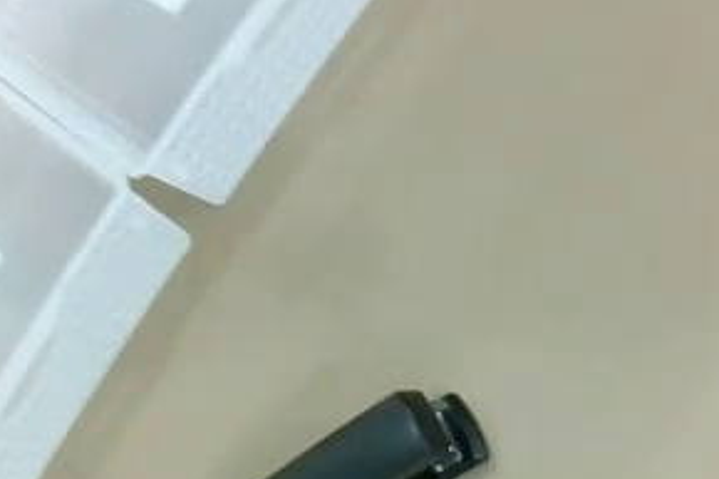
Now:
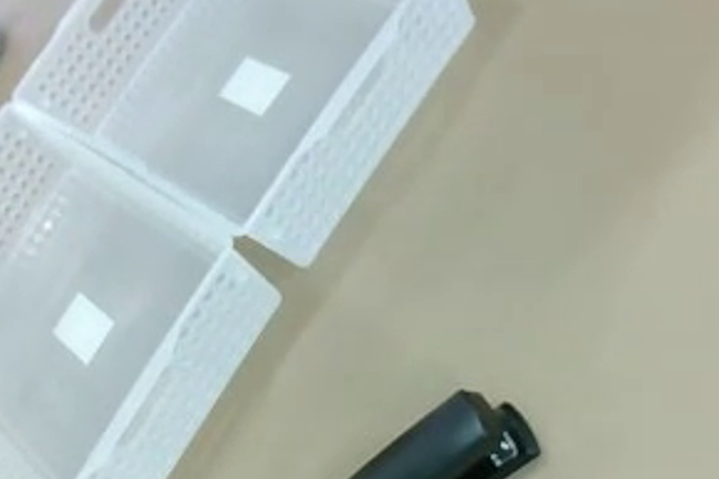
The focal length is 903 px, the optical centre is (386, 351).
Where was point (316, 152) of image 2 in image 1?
[232, 74]
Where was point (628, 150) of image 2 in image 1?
[614, 88]
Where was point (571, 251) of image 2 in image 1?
[538, 209]
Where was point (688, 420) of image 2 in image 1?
[667, 431]
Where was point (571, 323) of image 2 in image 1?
[533, 299]
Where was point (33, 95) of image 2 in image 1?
out of view
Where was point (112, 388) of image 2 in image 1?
[1, 334]
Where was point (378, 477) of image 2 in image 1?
out of view
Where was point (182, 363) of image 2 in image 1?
[70, 324]
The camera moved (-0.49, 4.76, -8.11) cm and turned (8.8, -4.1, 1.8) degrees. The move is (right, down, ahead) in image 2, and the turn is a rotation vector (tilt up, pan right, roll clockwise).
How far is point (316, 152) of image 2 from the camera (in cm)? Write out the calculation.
In image 1: (232, 74)
Lens distortion: too large to triangulate
Depth by eye ≈ 48.7 cm
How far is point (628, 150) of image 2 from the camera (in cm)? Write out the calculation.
In image 1: (614, 88)
Lens distortion: too large to triangulate
Depth by eye ≈ 47.5 cm
